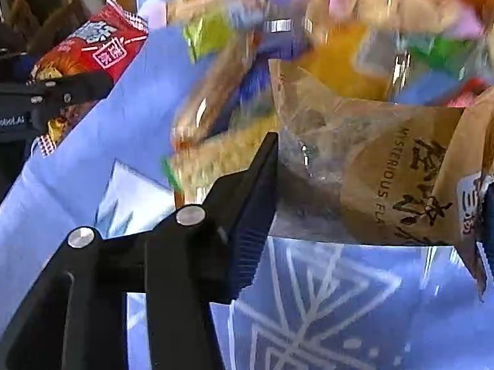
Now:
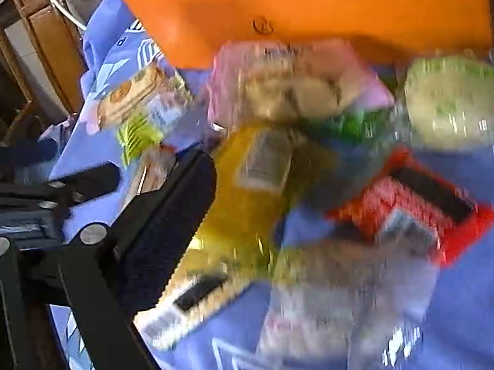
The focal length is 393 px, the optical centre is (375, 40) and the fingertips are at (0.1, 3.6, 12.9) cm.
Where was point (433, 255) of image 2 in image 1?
out of view
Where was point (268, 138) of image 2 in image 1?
[380, 37]
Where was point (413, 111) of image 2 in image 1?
out of view
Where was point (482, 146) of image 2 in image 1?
out of view
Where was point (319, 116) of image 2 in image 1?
[418, 31]
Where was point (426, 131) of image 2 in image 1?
out of view
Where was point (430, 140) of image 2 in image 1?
out of view
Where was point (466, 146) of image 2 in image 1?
out of view
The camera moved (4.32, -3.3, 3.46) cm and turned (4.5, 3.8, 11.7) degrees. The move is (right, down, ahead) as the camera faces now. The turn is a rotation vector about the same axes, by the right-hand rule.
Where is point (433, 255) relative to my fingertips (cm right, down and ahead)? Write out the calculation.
Same point in image 1: out of view, so can't triangulate
Depth ~ 16.3 cm
Right of the camera ~ 2.7 cm
Down from the camera ~ 10.1 cm
From the fingertips = (right, down, depth) - fingertips = (2.7, 10.1, 16.3) - (0.1, 3.6, 12.9) = (2.6, 6.5, 3.4) cm
Would the fingertips close on that exact spot? no
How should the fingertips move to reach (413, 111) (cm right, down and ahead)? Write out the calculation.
Same point in image 1: out of view, so can't triangulate
Depth ~ 21.8 cm
Right of the camera = (x - centre x) * depth / focal length = (413 - 375) * 21.8 / 393 = 2.1 cm
Down from the camera = (y - centre y) * depth / focal length = (111 - 40) * 21.8 / 393 = 3.9 cm
From the fingertips = (right, down, depth) - fingertips = (2.1, 3.9, 21.8) - (0.1, 3.6, 12.9) = (2.0, 0.3, 8.9) cm
Would the fingertips close on that exact spot? no
